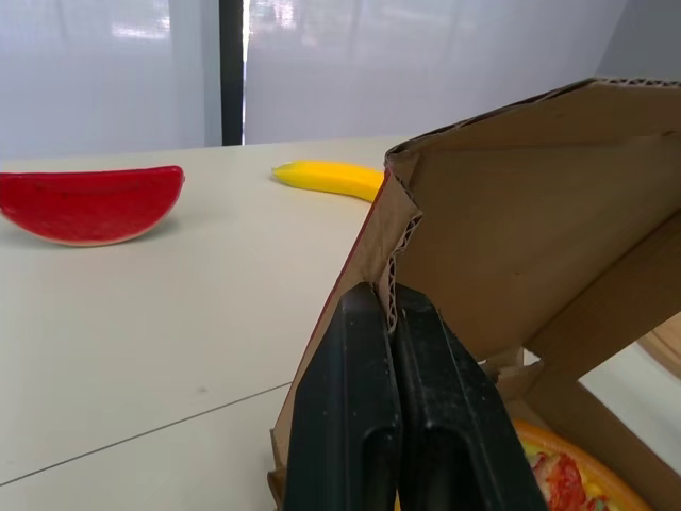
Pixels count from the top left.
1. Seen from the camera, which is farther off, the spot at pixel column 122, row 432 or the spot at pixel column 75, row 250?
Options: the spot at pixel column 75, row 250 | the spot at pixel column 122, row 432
the spot at pixel column 75, row 250
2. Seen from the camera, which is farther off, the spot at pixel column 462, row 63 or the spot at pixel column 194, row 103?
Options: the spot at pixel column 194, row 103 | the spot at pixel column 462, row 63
the spot at pixel column 462, row 63
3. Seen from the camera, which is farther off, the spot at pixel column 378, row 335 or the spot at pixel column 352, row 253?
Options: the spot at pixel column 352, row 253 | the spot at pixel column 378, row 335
the spot at pixel column 352, row 253
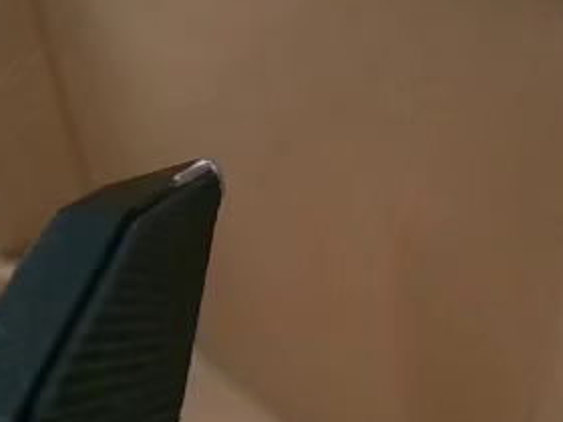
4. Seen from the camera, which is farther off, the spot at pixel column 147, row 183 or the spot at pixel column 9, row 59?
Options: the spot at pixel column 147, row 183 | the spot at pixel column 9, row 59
the spot at pixel column 9, row 59
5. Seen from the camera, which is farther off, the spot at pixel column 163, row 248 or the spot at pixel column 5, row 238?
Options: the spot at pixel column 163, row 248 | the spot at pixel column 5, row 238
the spot at pixel column 5, row 238
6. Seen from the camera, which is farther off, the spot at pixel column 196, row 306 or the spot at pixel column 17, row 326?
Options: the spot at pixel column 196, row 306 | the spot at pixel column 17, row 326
the spot at pixel column 196, row 306
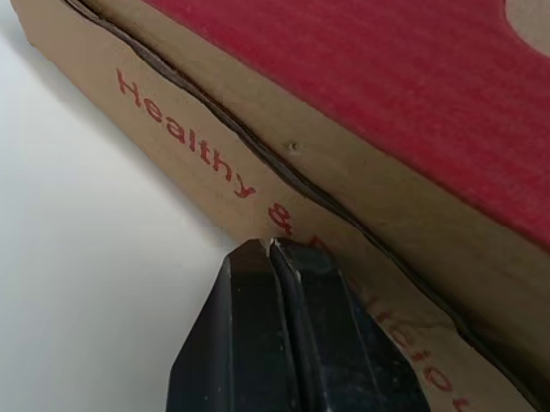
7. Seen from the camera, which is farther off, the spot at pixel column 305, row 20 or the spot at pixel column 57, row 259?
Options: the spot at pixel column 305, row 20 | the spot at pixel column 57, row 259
the spot at pixel column 57, row 259
